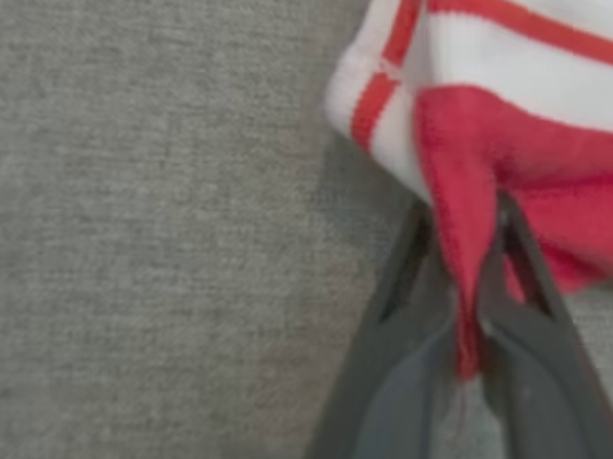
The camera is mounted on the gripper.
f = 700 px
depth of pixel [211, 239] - 114 mm
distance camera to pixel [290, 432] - 108 mm
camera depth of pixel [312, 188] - 117 mm
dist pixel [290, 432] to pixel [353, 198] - 37 mm
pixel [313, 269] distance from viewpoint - 114 mm
